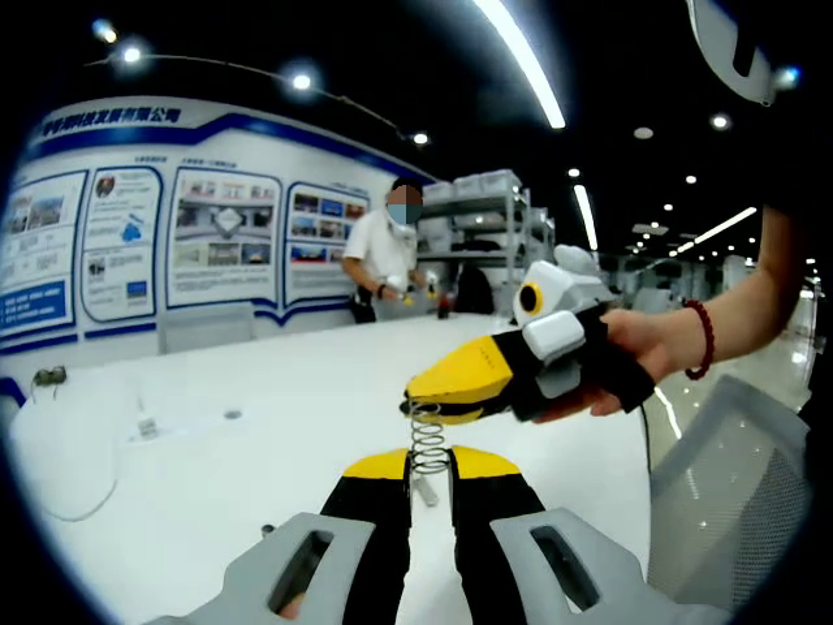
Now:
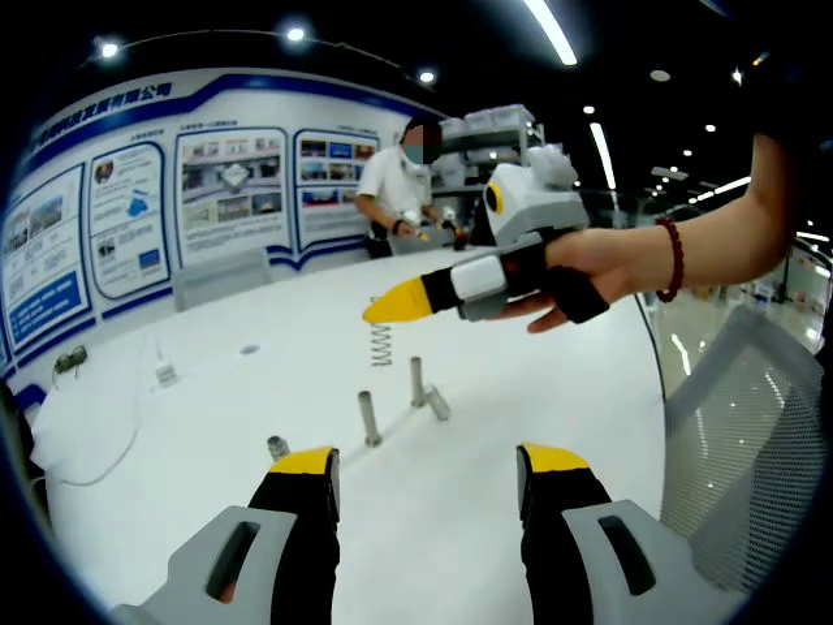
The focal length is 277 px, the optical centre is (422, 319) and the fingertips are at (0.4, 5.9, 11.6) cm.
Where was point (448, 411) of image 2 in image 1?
[435, 498]
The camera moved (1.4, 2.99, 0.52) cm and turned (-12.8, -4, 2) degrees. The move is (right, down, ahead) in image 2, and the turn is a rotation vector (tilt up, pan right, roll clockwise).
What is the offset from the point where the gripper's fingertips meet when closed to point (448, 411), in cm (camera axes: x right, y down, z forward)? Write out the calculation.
Match in image 1: (435, 498)
Lens distortion: too large to triangulate
Depth by eye ≈ 27.6 cm
Right of the camera ≈ 2.6 cm
Down from the camera ≈ 9.6 cm
Offset = (right, down, depth) - fingertips = (2.6, 9.6, 27.6) - (0.4, 5.9, 11.6) = (2.2, 3.7, 16.0) cm
Between the fingers? no
